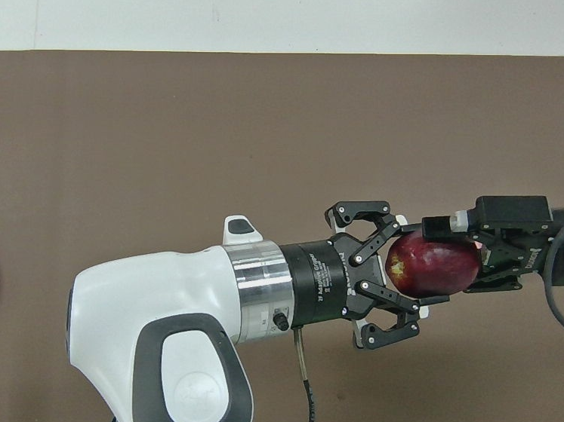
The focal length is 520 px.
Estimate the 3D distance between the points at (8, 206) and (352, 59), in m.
0.658
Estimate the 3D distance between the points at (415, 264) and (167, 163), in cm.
53.6
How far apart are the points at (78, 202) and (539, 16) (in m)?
0.902
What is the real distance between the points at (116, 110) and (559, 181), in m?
0.785
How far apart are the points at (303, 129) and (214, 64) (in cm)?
19.8
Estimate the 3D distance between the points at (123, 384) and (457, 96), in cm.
81.0
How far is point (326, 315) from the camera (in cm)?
46.5
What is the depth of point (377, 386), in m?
0.853
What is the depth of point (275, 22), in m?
0.944
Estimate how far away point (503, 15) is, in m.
0.949
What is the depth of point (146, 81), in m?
0.924
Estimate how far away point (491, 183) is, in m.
0.895
